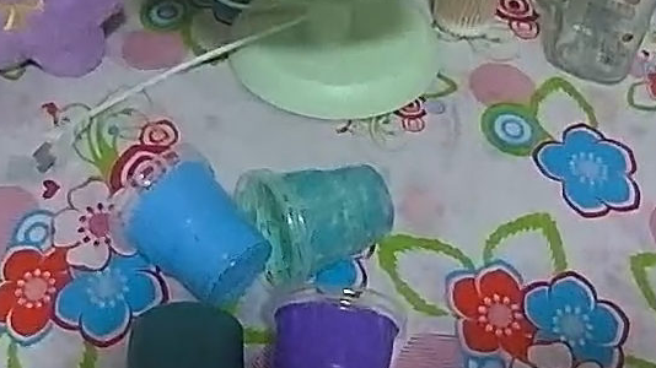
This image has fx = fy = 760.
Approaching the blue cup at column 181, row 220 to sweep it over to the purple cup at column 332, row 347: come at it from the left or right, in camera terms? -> left
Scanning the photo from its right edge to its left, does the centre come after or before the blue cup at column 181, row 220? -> before
